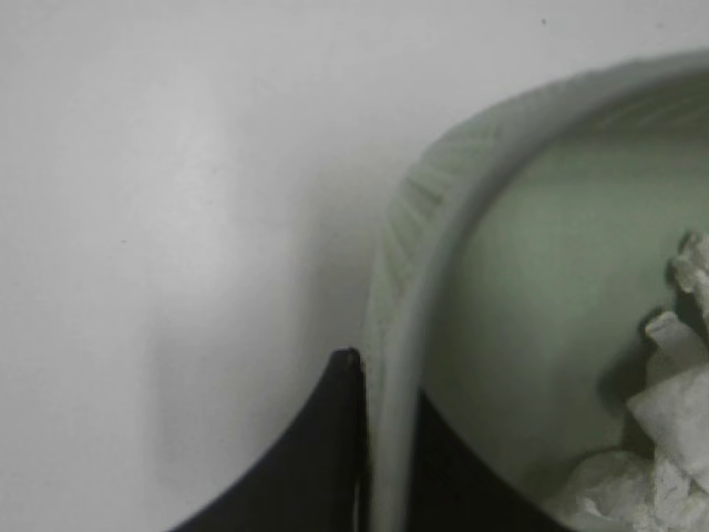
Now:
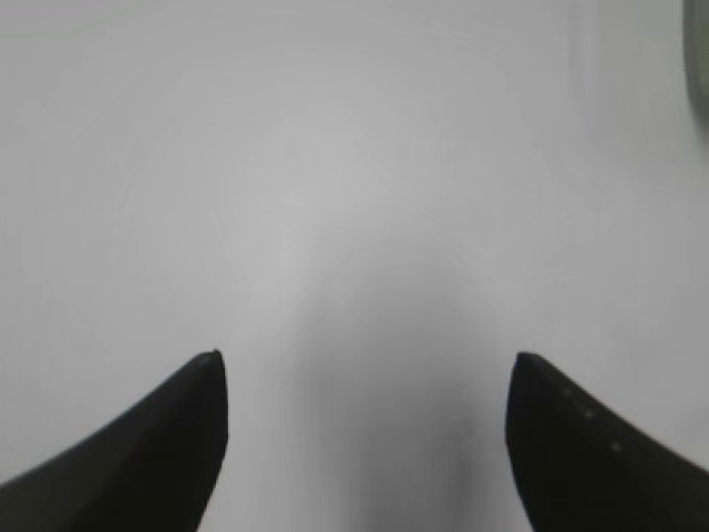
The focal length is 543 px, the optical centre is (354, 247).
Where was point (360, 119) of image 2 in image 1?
out of view
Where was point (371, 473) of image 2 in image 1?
out of view
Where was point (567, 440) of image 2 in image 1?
on the gripper
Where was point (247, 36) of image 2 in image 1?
out of view
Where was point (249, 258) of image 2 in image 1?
out of view
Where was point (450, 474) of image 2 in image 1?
out of view
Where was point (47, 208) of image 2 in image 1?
out of view
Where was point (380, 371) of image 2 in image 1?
out of view
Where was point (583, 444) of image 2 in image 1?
on the gripper
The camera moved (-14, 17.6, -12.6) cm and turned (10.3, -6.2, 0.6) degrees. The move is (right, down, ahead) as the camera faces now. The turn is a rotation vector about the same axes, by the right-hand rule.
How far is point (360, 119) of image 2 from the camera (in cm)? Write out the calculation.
In image 1: out of view, so can't triangulate
Depth ≈ 30.1 cm
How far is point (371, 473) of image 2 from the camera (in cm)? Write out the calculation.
In image 1: out of view, so can't triangulate
Depth ≈ 29.4 cm
